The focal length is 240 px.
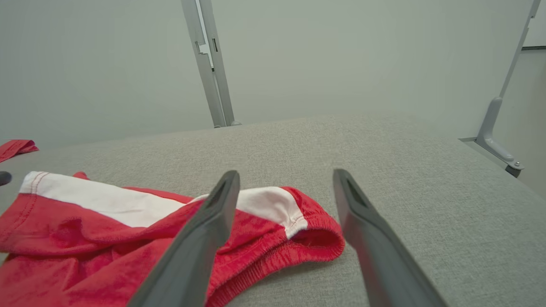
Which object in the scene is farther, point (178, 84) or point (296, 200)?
point (178, 84)

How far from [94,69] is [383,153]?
82.3 cm

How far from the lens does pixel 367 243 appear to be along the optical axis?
0.230 feet

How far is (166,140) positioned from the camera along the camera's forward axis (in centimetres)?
44.2

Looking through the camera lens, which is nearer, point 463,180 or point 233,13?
point 463,180

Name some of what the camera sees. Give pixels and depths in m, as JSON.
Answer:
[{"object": "elastic waistband", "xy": [302, 235], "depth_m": 0.198}]

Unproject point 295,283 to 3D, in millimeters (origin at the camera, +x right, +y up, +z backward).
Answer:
(19, -107, -189)

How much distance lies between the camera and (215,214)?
0.084 metres

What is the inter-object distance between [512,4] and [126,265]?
112.3cm

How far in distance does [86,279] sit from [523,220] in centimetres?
39.2

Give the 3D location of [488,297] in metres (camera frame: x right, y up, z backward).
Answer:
(0.165, -0.110, -0.165)

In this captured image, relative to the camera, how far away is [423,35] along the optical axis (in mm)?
708

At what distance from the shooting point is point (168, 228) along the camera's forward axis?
7.56 inches

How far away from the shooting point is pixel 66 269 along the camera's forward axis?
0.603 feet

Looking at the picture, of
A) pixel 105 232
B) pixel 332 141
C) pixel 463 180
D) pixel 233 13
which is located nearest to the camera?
pixel 105 232

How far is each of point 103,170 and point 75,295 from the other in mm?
252

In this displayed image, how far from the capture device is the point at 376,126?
1.371ft

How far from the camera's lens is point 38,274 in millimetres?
174
